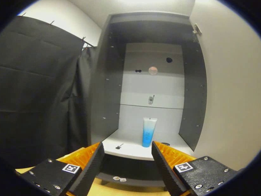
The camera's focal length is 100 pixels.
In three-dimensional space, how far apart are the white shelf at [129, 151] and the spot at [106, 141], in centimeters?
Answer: Roughly 10.5 centimeters.
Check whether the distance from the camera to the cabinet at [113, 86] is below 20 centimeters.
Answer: No.
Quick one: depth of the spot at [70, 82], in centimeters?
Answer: Roughly 90.4 centimeters.
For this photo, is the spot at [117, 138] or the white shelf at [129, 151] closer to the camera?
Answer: The white shelf at [129, 151].
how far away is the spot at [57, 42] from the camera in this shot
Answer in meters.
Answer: Roughly 0.705 meters.
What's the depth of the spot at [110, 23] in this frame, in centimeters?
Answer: Roughly 32.4 centimeters.
